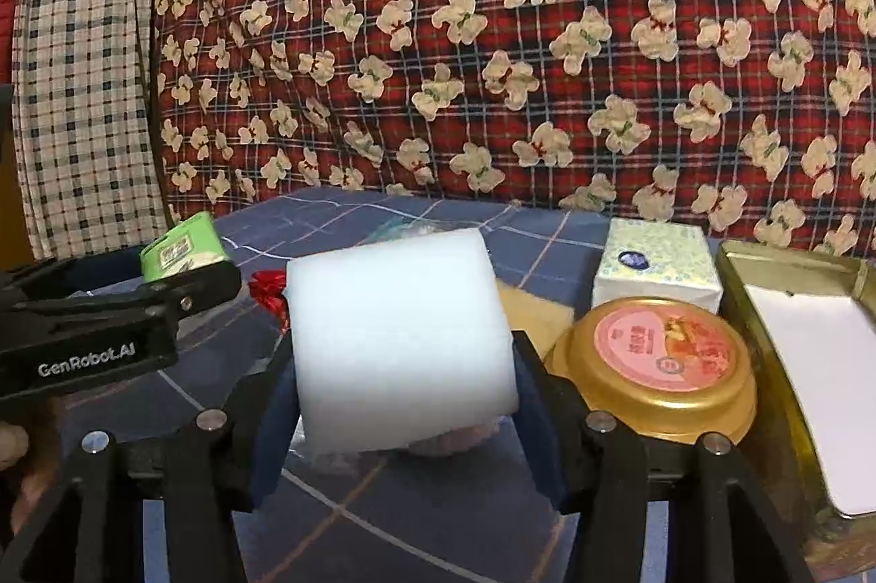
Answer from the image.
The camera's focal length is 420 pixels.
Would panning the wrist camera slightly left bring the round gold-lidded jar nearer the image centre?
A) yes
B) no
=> B) no
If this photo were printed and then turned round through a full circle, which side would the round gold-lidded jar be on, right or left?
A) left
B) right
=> B) right
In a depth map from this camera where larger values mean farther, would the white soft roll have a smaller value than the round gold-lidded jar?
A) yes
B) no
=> A) yes
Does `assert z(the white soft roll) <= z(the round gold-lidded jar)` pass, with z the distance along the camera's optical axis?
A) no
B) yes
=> B) yes
